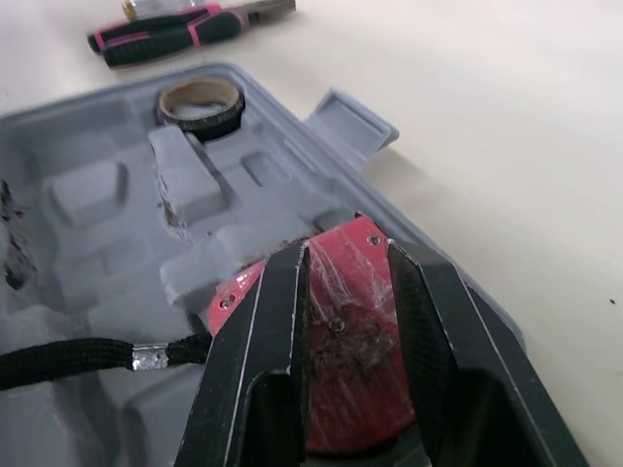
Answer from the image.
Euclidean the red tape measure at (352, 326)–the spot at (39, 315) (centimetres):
9
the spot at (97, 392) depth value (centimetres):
9
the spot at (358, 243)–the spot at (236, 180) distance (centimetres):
6
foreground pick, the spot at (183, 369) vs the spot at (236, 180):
spot at (183, 369)
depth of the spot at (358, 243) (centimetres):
11
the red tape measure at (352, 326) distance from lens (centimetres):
9
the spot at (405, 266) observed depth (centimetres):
8
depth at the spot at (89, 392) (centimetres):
9
